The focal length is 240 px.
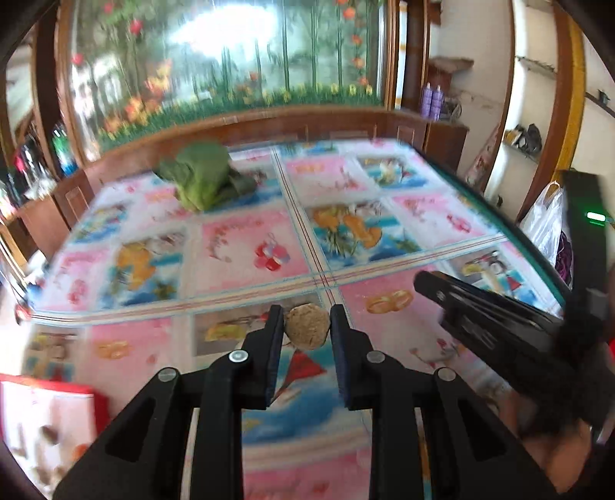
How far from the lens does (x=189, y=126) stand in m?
0.908

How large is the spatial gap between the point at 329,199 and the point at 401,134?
1184 mm

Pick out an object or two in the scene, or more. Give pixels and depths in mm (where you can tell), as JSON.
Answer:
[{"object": "white plastic bag", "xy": [545, 219]}, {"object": "patterned tablecloth", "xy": [246, 250], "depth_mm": 269}, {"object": "painted glass panel", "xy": [230, 77]}]

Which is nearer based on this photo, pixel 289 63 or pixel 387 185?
pixel 387 185

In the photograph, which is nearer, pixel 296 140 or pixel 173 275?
pixel 173 275

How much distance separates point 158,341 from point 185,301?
0.170ft

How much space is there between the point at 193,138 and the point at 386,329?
114.7 cm

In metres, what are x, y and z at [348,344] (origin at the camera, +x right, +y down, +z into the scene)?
(0.016, 0.034, 0.083)

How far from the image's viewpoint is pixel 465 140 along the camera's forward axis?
3.916ft

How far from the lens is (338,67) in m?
0.989

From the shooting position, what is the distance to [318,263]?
25.3cm

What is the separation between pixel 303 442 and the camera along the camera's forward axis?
12.9cm

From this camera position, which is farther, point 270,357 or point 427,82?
point 427,82

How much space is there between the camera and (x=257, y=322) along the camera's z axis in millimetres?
203

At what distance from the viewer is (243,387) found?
0.064 m

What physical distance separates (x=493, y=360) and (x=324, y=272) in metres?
0.188

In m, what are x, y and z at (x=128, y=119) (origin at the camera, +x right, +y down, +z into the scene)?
(-0.885, -0.671, 0.788)

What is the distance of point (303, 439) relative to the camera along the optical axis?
131 millimetres
